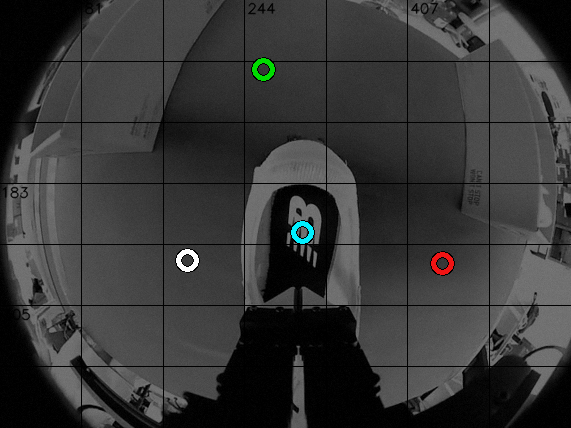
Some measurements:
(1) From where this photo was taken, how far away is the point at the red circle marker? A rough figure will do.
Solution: It's 22 cm away.
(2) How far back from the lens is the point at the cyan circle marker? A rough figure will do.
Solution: 16 cm.
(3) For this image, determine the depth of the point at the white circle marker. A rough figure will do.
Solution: 19 cm or so.
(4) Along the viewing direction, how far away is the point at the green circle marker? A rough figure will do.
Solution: Depth: 16 cm.
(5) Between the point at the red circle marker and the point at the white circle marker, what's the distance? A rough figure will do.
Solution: Somewhere around 35 cm.
